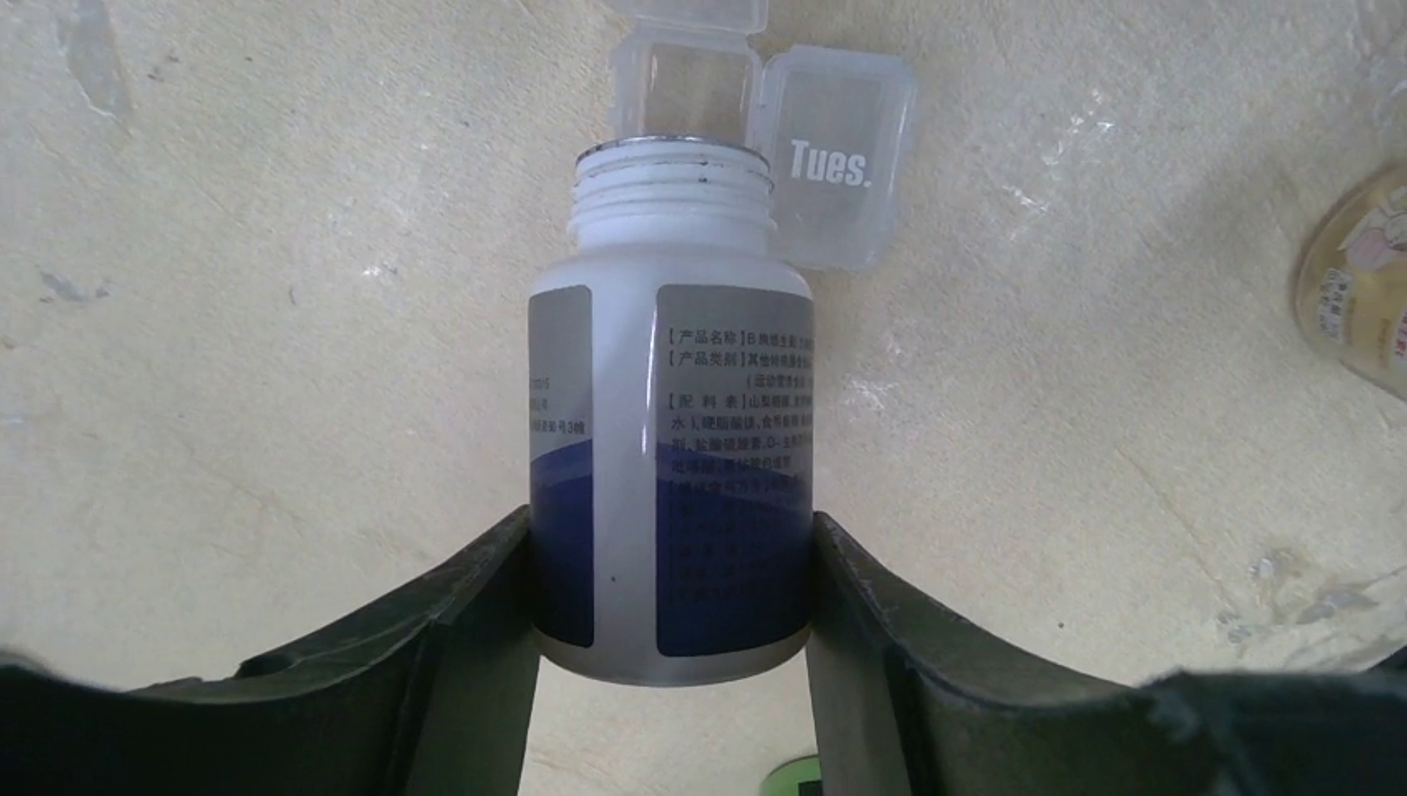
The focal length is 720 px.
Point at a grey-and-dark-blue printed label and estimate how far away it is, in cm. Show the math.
Location: (735, 339)
Opposite edges: (729, 651), (734, 286)
Span in pixels = √((734 − 729)² + (651 − 286)²) = 365 px
Real span ≈ 5.4 cm
Depth = focal length × real span ÷ span in pixels = 720 × 5.4 ÷ 365 = 10.7 cm
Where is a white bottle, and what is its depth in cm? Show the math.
Location: (671, 344)
Opposite edges: (671, 138), (671, 684)
Span in pixels = 684 − 138 = 546 px
Real span ≈ 8.1 cm
Depth = focal length × real span ÷ span in pixels = 720 × 8.1 ÷ 546 = 10.7 cm
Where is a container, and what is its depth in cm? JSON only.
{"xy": [1351, 291], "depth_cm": 14.5}
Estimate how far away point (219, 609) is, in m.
0.237
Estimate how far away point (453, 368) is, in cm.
19.0
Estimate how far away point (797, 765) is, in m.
0.244
